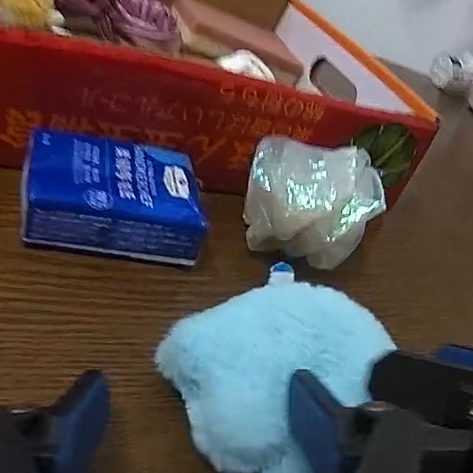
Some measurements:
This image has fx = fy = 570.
Suppose you tipped the photo onto its side so its top edge faced right. Which of the blue packet at (91,193) or the light blue plush would sit nearer the left edge?
Answer:
the light blue plush
When shrinking the frame from the left edge only, which survives the crop longest, the light blue plush or the blue packet at (91,193)?
Answer:
the light blue plush
